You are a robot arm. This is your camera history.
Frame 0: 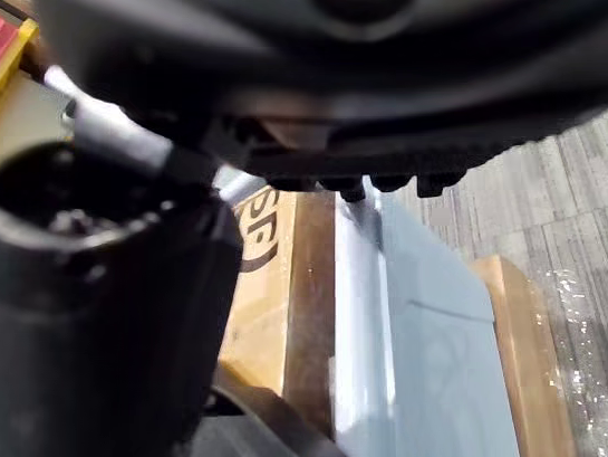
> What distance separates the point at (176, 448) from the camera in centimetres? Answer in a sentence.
The depth at the point at (176, 448) is 6.7 centimetres.
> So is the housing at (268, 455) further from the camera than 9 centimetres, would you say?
yes
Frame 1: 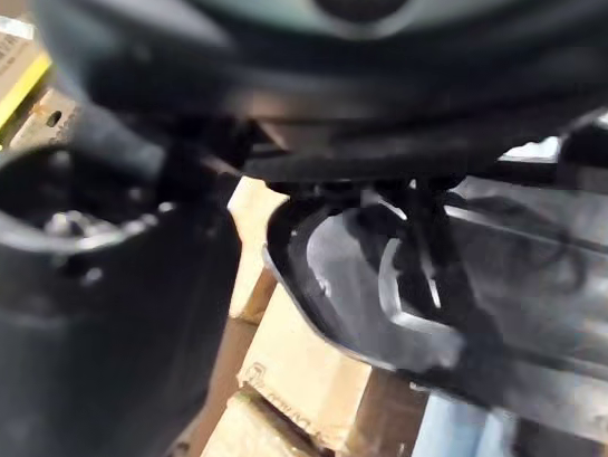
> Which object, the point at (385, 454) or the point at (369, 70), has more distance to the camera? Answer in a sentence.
In terms of distance to the camera, between the point at (385, 454) and the point at (369, 70) the larger belongs to the point at (385, 454).
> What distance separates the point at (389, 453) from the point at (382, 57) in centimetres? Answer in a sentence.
The point at (389, 453) and the point at (382, 57) sit about 23.9 centimetres from each other.
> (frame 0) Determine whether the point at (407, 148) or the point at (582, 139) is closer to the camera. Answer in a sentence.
The nearer to the camera, of the point at (407, 148) and the point at (582, 139), is the point at (407, 148).
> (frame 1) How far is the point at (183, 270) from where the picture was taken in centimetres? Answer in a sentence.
Along the camera's viewing axis, the point at (183, 270) is 5.6 centimetres out.
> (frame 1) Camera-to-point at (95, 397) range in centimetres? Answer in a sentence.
Looking through the camera, the point at (95, 397) is about 4.9 centimetres away.
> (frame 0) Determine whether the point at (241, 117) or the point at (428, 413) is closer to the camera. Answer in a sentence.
Between the point at (241, 117) and the point at (428, 413), the one closer to the camera is the point at (241, 117).
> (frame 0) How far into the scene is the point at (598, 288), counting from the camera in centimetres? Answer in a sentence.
In camera coordinates, the point at (598, 288) has a depth of 54.6 centimetres.
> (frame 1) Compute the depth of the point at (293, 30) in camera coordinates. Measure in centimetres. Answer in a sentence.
The distance between the lens and the point at (293, 30) is 4.5 centimetres.
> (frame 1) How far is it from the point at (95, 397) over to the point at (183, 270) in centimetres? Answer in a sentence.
The straight-line distance between the point at (95, 397) and the point at (183, 270) is 2.1 centimetres.
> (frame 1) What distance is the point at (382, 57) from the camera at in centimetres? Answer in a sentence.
The depth at the point at (382, 57) is 4.6 centimetres.
